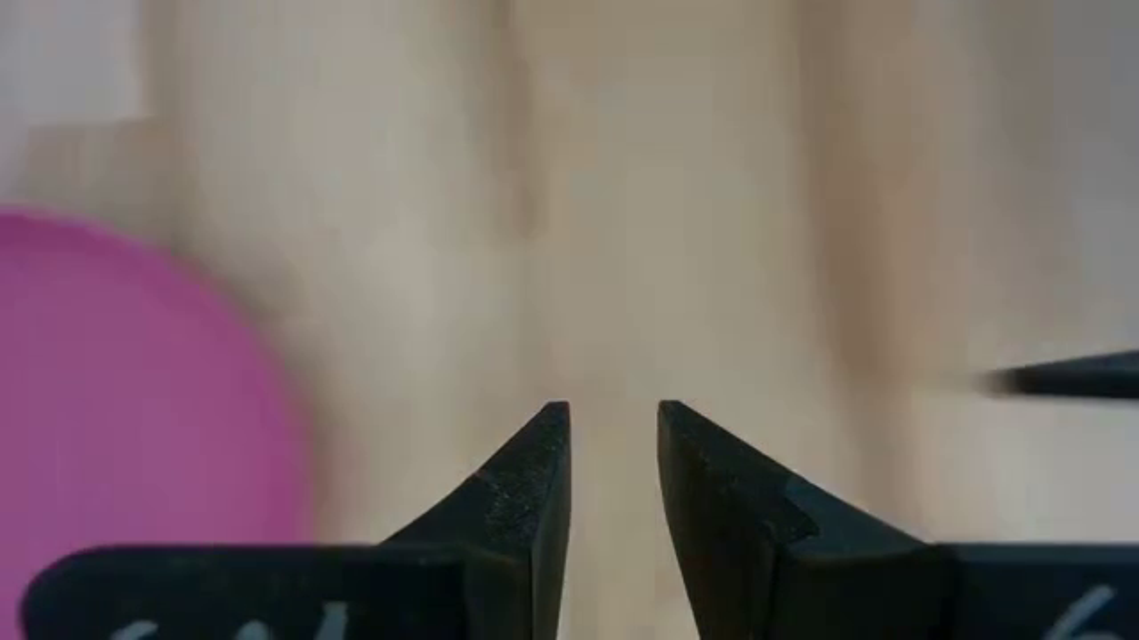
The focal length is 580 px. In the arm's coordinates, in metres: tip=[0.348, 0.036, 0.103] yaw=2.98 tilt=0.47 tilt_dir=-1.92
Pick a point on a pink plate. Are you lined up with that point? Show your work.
Pink plate: at (123, 409)
Spot straight below the gripper: (567, 401)
Offset right in the image ~ -0.154 m
Offset up in the image ~ -0.003 m
Image right, in the arm's axes = (cos(yaw), sin(yaw)) = (cos(2.98), sin(2.98)) = (-0.987, 0.161)
Image up, in the arm's axes = (-sin(yaw), cos(yaw)) = (-0.161, -0.987)
Move = offset right * image right + offset up * image up = -0.154 * (-0.987, 0.161) + (-0.003) * (-0.161, -0.987) = (0.152, -0.022) m
New position = tip + move = (0.348, 0.036) + (0.152, -0.022) = (0.500, 0.014) m
Length of the move = sqrt(0.152**2 + (-0.022)**2) = 0.154 m
Lined up (within 0.02 m)? 0.154 >= 0.02, so no
